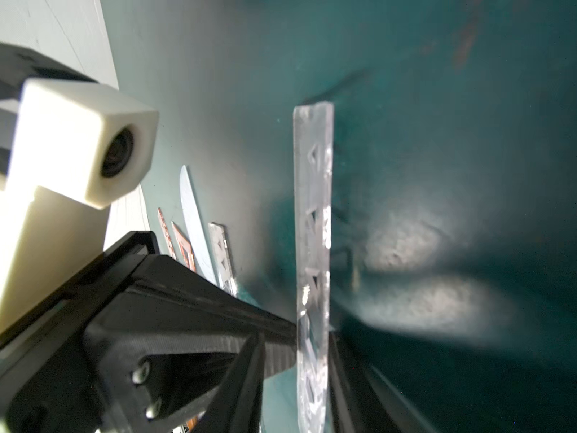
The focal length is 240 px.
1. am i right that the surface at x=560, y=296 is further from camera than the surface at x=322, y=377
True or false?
false
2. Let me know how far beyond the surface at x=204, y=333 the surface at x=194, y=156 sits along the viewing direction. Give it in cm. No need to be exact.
9
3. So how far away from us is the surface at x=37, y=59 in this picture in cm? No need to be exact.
7
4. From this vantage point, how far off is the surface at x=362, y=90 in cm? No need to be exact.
7
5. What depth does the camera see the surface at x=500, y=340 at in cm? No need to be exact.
5
